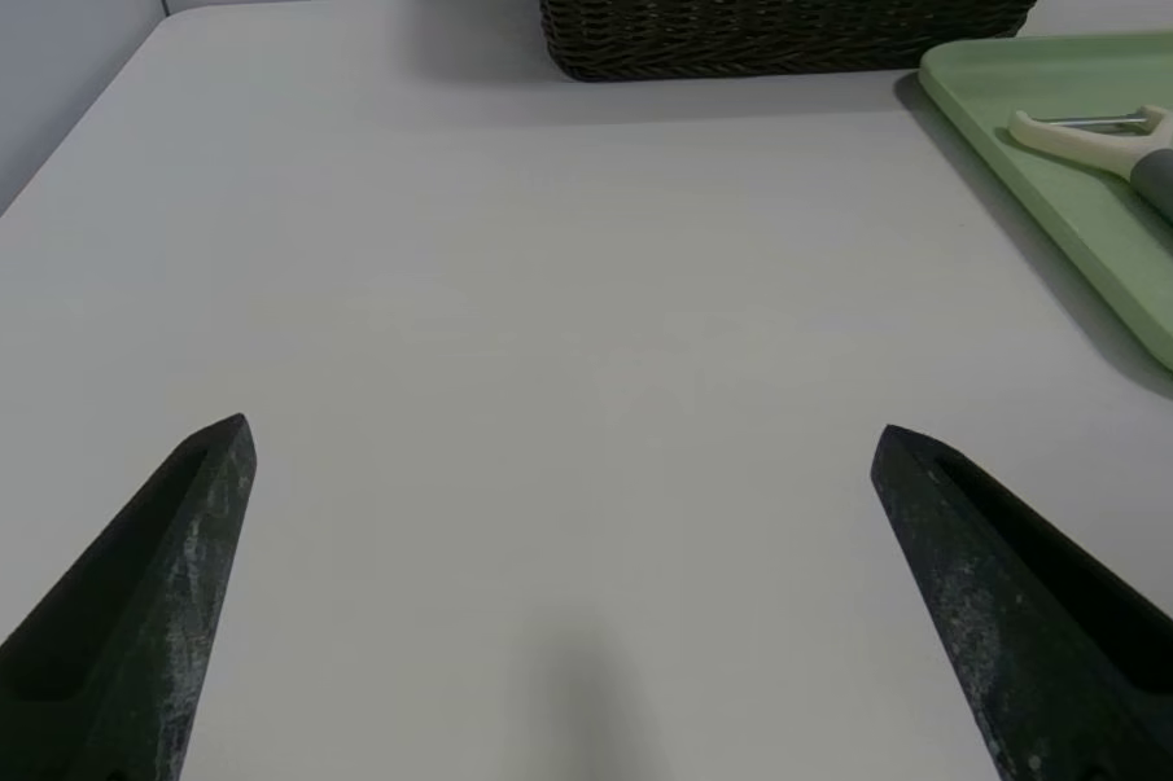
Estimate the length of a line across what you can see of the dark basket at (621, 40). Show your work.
True size ~ 20.7 cm
Edge pixels: (547, 40), (958, 40)
Size in pixels = 958 - 547 = 411 px
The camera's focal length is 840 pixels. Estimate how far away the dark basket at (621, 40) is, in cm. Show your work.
Distance = focal length * true size / size in pixels = 840 * 20.7 / 411 = 42.3 cm
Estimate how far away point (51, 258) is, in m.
0.342
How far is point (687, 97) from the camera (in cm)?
41.7
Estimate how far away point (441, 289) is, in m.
0.311
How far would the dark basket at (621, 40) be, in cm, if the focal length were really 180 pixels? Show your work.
Distance = focal length * true size / size in pixels = 180 * 20.7 / 411 = 9.1 cm
